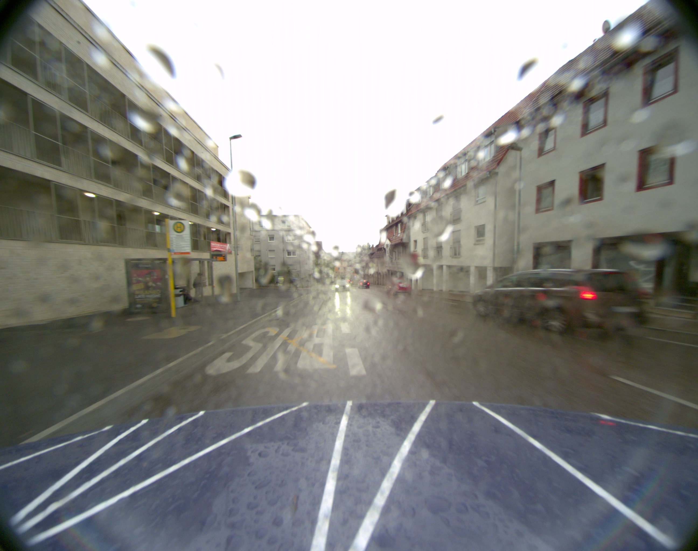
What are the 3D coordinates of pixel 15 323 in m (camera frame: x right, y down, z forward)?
(-11.18, 1.52, 8.19)

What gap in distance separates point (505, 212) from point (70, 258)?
71.3ft

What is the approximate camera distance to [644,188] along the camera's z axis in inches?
324

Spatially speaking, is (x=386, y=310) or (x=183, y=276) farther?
(x=183, y=276)

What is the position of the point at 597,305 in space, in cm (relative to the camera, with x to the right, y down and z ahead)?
(518, 58, 514)

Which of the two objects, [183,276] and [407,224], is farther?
[407,224]

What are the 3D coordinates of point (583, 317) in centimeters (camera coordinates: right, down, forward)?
(500, 84, 527)

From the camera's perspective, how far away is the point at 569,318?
5.53 meters

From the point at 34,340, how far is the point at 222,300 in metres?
10.8

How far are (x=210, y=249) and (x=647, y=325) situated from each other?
83.9ft

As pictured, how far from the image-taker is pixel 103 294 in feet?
37.7

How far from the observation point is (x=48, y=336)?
716 cm

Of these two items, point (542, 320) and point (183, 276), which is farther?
point (183, 276)

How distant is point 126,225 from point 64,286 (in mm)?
6668

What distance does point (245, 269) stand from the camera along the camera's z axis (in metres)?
31.6

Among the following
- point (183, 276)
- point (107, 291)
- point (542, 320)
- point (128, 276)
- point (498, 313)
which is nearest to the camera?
point (542, 320)

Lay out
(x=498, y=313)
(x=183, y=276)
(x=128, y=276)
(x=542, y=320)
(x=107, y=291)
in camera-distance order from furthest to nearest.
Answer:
(x=183, y=276)
(x=128, y=276)
(x=107, y=291)
(x=498, y=313)
(x=542, y=320)

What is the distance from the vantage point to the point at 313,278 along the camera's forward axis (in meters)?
65.0

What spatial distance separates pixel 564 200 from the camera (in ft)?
35.7

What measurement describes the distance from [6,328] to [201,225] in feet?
47.4

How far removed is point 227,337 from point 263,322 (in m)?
2.72

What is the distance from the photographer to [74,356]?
506cm

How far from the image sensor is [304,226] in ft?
169
